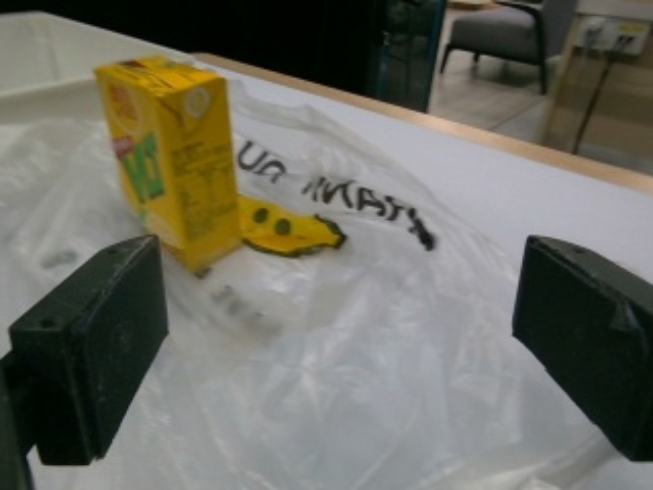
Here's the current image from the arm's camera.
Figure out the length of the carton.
My estimate is 0.117 m.
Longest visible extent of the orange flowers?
I can't spot any orange flowers.
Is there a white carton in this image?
No
